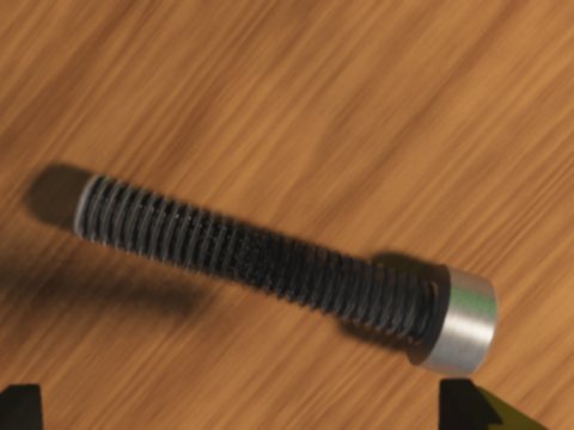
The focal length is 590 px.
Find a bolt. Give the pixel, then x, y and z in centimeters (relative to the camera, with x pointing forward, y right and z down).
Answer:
(303, 274), at (16.4, 0.5, 1.7)

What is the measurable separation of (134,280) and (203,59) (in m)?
0.072

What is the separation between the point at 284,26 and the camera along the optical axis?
0.576 ft

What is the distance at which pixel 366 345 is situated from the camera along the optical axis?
19.0 centimetres

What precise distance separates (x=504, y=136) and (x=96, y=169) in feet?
0.413

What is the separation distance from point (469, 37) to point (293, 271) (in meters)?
0.088

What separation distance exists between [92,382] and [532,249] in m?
0.147

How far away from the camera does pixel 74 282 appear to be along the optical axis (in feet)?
0.607

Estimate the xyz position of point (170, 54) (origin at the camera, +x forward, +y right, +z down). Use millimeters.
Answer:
(176, -35, -48)

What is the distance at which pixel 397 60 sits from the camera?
17.8cm

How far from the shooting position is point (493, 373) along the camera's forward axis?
0.630ft

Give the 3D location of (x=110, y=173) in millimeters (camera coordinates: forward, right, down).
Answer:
(181, -54, -13)

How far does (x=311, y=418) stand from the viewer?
19.3 cm

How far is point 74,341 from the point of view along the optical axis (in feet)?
0.616

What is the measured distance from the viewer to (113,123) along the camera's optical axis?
17.9cm
